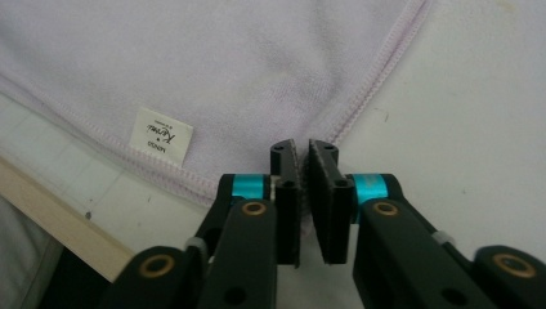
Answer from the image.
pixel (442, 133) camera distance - 11.7cm.
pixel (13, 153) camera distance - 14.3cm.
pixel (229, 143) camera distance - 11.9cm.
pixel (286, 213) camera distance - 7.8cm.
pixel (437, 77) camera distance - 13.1cm.
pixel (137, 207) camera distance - 11.9cm.
